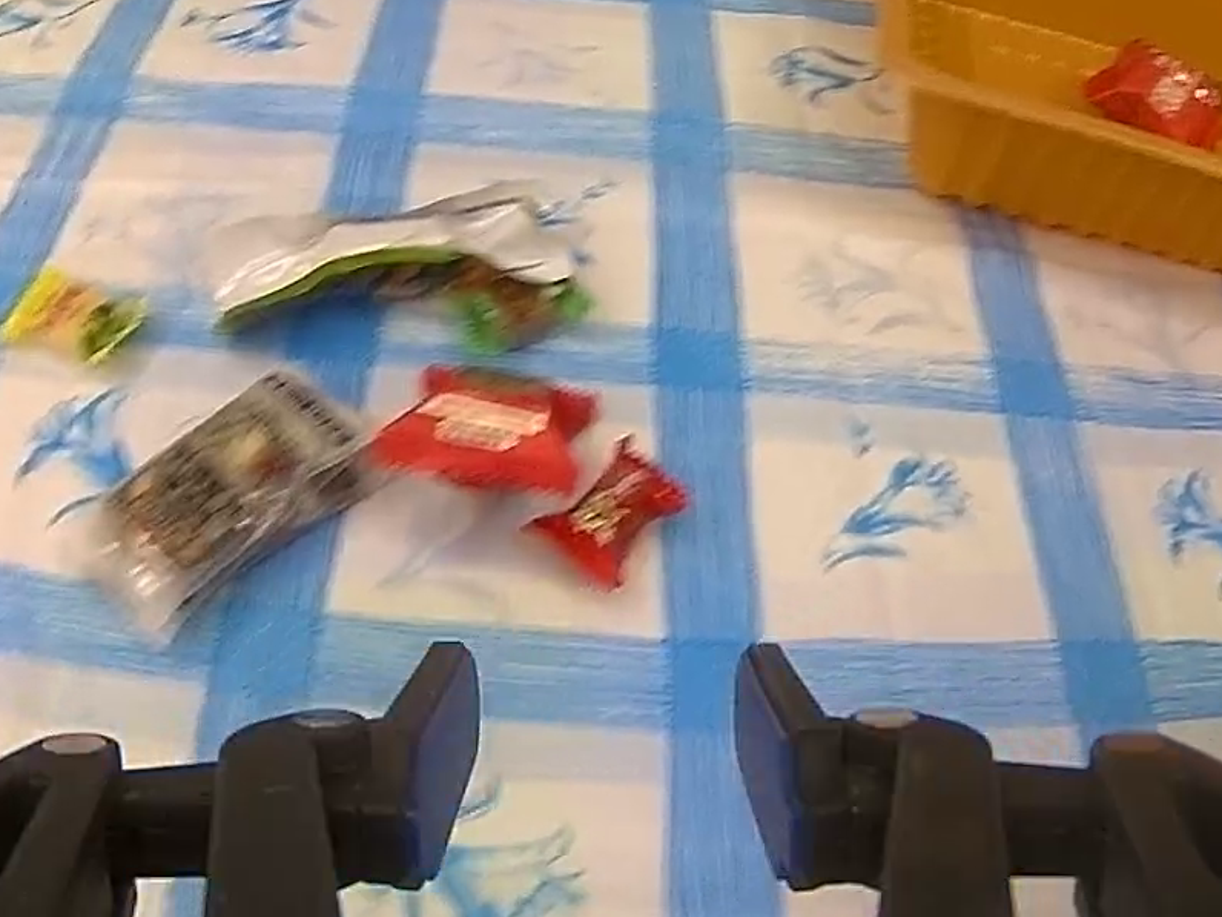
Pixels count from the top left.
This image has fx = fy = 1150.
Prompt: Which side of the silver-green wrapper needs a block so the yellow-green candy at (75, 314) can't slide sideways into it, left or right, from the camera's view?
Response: Left

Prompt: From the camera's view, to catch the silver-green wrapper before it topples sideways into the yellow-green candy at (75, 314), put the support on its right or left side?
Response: Left

